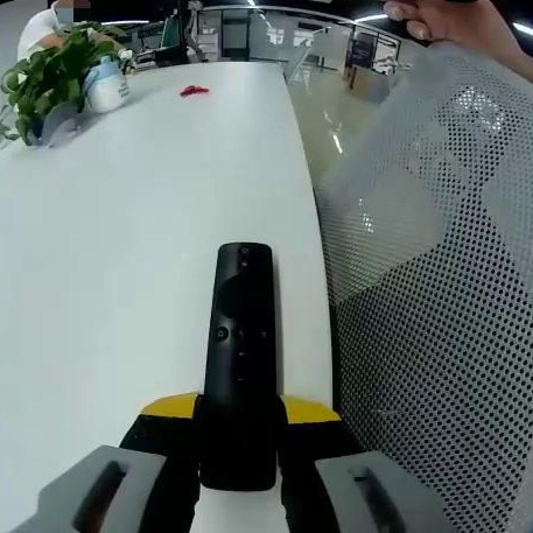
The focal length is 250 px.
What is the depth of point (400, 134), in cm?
13.6
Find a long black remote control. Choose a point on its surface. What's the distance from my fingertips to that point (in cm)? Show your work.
Where the fingertips would meet: pixel (237, 367), depth: about 12.4 cm
Long black remote control: pixel (237, 409), depth: about 9.6 cm
Forward = object depth - fingertip depth = 9.6 - 12.4 = -2.8 cm
Right of the fingertips: about 0.1 cm
Down from the fingertips: about 0.9 cm
Straight-line distance = sqrt(forward^2 + right^2 + down^2) = sqrt((-2.8)^2 + 0.1^2 + 0.9^2) = 2.9 cm
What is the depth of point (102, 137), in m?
0.345
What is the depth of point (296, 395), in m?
0.124
